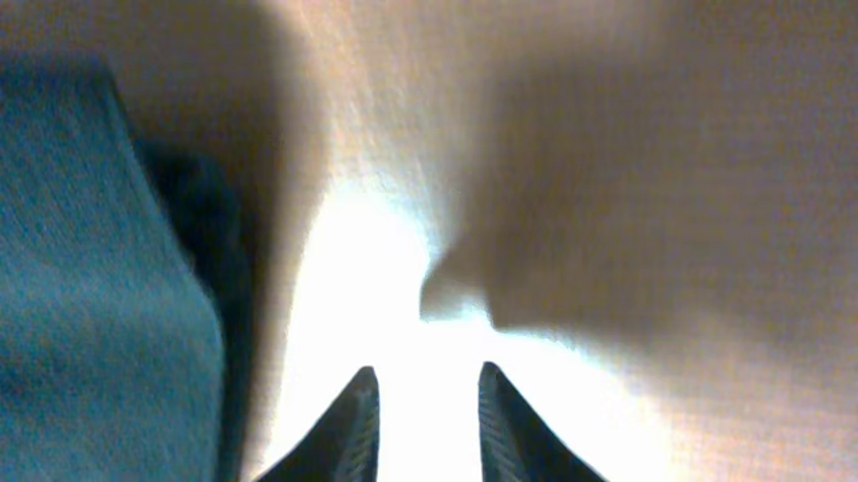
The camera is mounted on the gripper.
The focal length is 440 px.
How far forward until the jaws are level with the navy cloth seen at 111,343? Give it in cm. The navy cloth seen at 111,343 is 3.4 centimetres ahead.
Would you say the navy cloth seen at 111,343 is left or right of the gripper? Left, judging by the image.
